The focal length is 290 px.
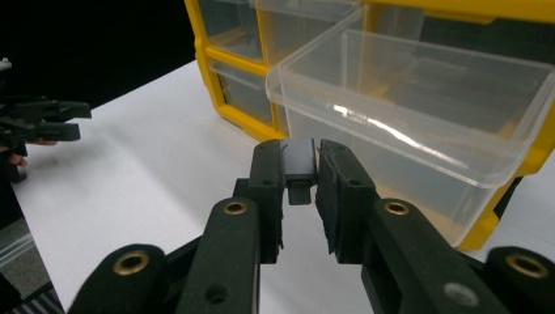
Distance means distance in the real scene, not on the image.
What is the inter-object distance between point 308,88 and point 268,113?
0.233 meters

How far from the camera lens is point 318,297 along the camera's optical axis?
0.254 meters

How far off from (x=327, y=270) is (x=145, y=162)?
29.7 centimetres

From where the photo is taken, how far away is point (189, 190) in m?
0.367

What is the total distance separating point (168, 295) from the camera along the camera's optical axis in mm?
61

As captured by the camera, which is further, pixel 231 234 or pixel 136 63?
pixel 136 63

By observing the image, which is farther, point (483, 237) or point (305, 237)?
point (305, 237)

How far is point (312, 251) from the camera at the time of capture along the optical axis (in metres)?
0.287

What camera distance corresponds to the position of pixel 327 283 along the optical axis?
263mm

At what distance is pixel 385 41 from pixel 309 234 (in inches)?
7.97

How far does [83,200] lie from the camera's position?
375 millimetres

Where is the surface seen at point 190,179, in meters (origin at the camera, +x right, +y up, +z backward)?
(-0.115, -0.031, -0.380)

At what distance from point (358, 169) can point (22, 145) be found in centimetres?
46.2

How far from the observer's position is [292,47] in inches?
10.96

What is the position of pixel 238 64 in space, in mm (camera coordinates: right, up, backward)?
(-48, 116, -358)

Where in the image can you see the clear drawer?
[419,104]

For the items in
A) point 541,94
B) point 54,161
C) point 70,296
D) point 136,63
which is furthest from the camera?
point 136,63

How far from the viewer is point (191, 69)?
24.68 inches
